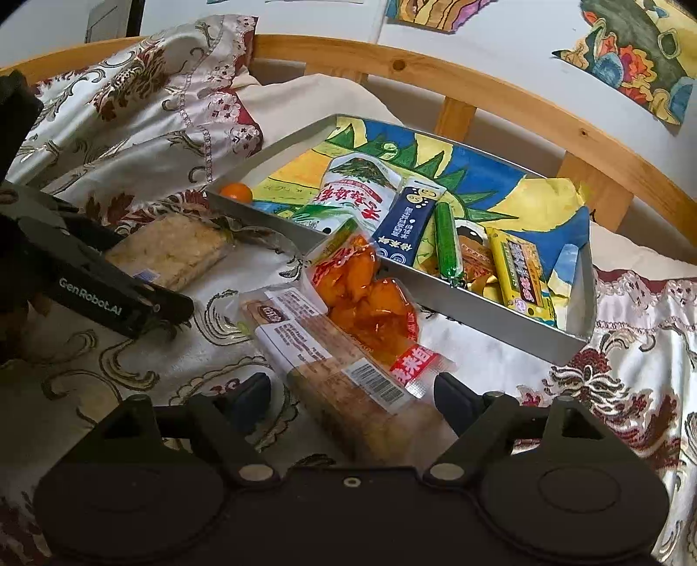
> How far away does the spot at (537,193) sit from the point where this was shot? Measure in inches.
13.3
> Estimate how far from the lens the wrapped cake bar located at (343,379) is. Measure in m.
0.144
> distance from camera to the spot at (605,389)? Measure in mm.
185
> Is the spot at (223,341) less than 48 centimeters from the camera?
Yep.
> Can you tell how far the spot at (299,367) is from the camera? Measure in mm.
149
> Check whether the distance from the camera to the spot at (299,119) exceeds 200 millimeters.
Yep.
